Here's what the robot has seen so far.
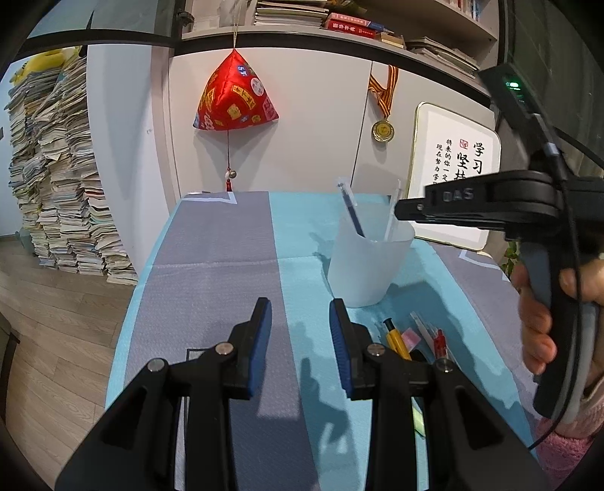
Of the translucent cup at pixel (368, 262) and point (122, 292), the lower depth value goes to the translucent cup at pixel (368, 262).
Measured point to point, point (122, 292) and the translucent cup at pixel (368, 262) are 41.3 inches apart.
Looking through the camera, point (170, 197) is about 23.0 inches away.
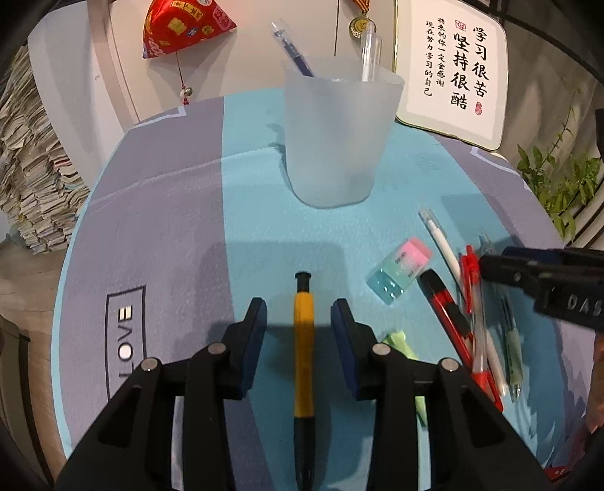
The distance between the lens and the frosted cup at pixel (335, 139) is 4.6 inches.
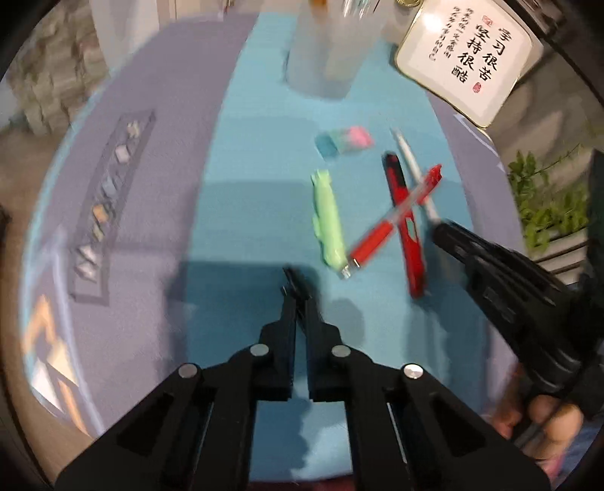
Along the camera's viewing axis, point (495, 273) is 3.1 inches out.
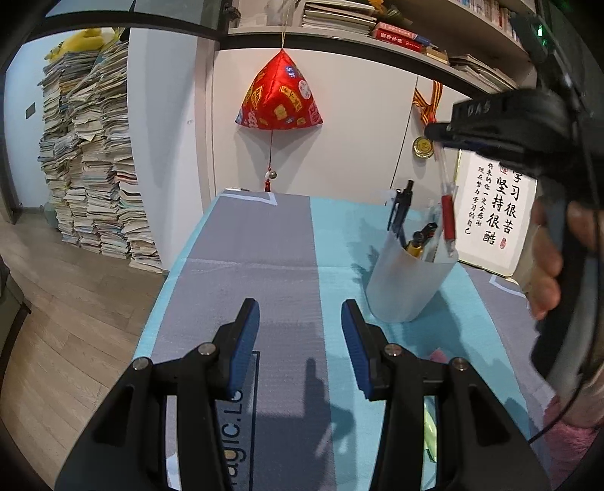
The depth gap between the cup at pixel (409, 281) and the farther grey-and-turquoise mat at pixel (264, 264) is 3.6 inches.
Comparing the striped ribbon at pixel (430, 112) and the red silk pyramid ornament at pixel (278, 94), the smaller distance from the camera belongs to the red silk pyramid ornament.
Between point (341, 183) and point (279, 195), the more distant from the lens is point (341, 183).
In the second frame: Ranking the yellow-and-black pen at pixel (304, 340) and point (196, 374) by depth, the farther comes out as the yellow-and-black pen at pixel (304, 340).
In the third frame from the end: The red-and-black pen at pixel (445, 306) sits 4.7 inches from the camera.
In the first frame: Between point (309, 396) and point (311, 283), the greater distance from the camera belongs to point (311, 283).
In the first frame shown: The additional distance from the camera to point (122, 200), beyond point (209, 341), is 13.0 inches.
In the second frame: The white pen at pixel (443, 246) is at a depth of 5.8 inches.
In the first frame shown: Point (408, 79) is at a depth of 18.3 inches.
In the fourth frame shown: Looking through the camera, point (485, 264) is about 12.5 inches away.
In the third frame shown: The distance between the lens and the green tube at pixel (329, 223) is 5.8 inches.
